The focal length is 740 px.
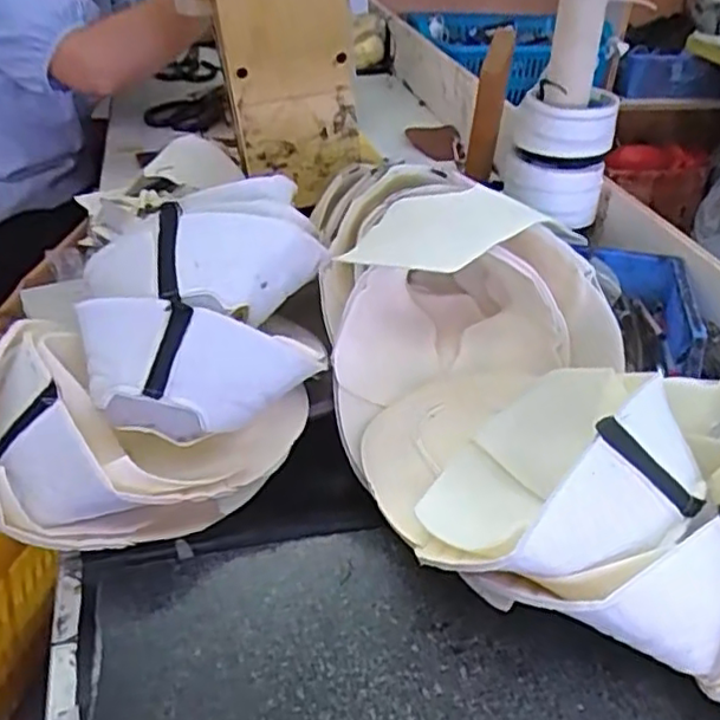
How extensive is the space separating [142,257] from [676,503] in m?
0.37

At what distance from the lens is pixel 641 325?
24.55 inches

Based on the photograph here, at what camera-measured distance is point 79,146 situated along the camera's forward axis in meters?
1.20

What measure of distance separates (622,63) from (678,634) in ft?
5.87

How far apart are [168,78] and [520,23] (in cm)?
95.2

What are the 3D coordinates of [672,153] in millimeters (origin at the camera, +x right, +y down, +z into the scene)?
(851, -564, 1974)

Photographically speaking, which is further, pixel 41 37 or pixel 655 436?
pixel 41 37

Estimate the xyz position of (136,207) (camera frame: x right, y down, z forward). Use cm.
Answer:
(-21.5, -14.7, 72.3)

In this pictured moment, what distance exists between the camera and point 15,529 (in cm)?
41.6

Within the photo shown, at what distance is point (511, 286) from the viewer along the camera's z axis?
565 millimetres

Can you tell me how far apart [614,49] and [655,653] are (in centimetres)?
163.5

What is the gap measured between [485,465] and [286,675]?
0.578ft

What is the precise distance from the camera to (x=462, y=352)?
553mm

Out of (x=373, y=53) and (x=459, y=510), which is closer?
(x=459, y=510)

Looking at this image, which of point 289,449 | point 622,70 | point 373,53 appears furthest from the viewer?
point 622,70

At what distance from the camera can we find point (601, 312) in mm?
524

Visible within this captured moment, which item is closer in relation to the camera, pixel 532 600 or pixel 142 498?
pixel 532 600

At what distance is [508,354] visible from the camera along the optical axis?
0.54 metres

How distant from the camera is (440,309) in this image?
58.8 cm

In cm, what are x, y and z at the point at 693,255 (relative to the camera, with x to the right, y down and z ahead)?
(29.9, -9.3, 64.8)

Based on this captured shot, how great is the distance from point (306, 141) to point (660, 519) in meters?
0.56

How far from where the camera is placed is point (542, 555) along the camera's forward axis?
0.36 m

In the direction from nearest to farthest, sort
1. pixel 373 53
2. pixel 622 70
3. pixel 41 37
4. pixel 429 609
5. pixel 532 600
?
pixel 532 600 < pixel 429 609 < pixel 41 37 < pixel 373 53 < pixel 622 70
